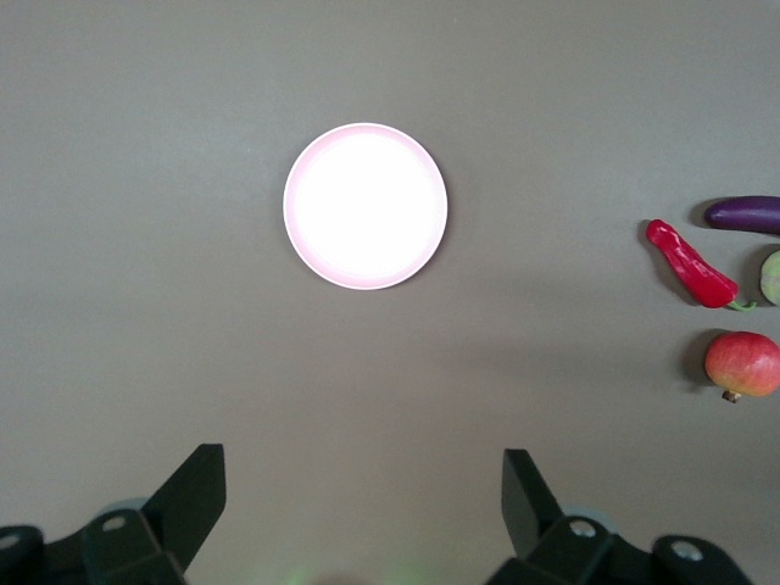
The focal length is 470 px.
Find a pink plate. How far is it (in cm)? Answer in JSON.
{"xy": [363, 191], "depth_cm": 58.5}
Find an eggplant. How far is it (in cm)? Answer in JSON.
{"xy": [753, 212], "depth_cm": 54.7}
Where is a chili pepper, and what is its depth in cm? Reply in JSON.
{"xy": [713, 289], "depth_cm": 56.0}
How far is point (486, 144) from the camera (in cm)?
57.4
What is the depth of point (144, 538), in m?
0.10
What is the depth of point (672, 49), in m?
0.55
